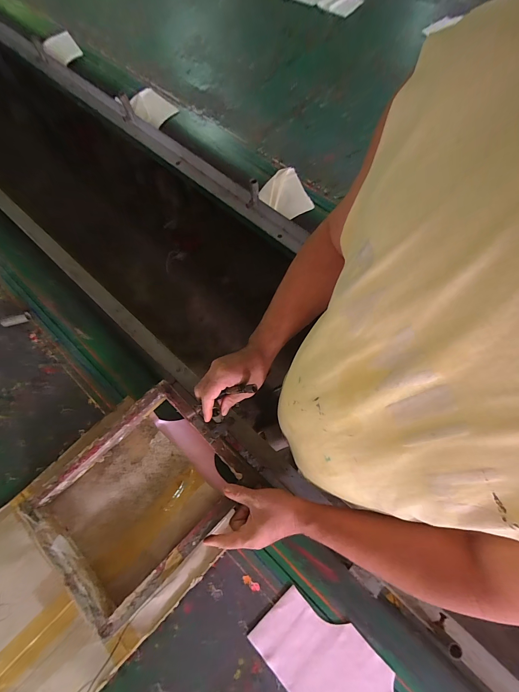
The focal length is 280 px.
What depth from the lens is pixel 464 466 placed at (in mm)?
210

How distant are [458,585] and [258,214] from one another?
78.5 centimetres

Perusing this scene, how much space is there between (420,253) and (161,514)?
1.774ft

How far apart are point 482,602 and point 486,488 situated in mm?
193

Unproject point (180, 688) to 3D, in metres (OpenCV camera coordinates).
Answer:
(-0.123, 0.540, 0.366)

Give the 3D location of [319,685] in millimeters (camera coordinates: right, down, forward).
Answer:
(93, 525, 361)

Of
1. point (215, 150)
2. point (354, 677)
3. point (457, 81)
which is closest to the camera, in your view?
point (457, 81)

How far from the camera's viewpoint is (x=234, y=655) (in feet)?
1.266

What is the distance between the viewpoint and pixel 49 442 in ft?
1.780

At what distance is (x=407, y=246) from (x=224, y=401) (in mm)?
354

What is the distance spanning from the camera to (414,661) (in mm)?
380

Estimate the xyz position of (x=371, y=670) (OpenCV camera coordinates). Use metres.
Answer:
(0.173, 0.503, 0.366)

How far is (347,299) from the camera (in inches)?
11.59

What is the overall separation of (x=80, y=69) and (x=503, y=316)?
1.429 m

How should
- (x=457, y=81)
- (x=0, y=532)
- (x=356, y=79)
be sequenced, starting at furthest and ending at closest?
1. (x=356, y=79)
2. (x=0, y=532)
3. (x=457, y=81)

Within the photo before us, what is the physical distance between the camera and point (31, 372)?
61.3 centimetres

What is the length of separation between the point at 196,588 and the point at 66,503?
0.931 ft

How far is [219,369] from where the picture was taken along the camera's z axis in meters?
0.459

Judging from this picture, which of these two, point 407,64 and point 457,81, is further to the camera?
point 407,64

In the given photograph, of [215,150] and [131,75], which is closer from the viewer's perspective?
[215,150]

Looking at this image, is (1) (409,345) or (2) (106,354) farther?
(2) (106,354)

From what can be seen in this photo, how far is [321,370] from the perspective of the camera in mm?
342

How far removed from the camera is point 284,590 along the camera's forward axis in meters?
0.420
